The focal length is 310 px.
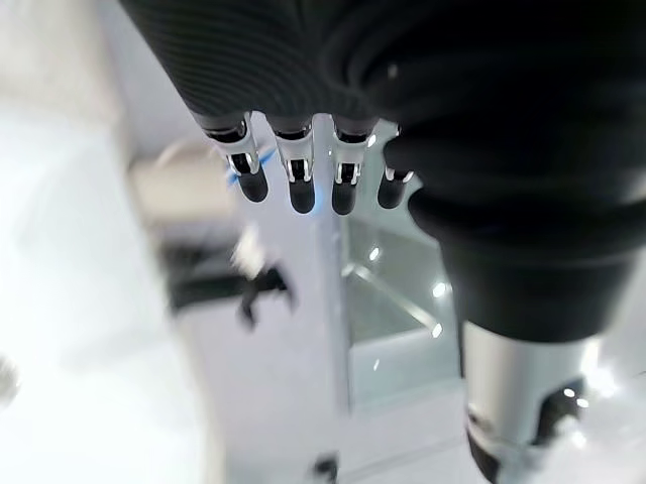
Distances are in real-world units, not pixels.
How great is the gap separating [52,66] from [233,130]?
25.3 centimetres

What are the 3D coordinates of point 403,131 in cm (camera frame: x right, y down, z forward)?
(1.4, -2.4, 6.0)

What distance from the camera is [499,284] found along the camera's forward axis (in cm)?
6.2

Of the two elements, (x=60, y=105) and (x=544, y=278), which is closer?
(x=544, y=278)

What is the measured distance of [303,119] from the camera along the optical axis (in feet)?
0.278

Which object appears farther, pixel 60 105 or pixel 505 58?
pixel 60 105

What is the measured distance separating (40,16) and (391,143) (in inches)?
13.02

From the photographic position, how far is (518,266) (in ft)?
0.189

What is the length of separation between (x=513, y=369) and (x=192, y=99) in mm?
98

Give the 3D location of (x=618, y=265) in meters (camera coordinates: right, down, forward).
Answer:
(0.050, 0.001, 0.054)

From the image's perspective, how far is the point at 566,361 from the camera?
68mm

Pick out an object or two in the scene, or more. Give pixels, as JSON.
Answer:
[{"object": "blurred cup", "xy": [181, 188]}]

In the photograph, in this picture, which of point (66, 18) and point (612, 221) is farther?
point (66, 18)

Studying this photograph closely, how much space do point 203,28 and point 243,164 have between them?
91 millimetres

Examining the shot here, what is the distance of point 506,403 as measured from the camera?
7.8 cm

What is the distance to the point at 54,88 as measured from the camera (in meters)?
0.247

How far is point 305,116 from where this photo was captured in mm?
77

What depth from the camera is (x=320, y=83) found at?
6.4 centimetres
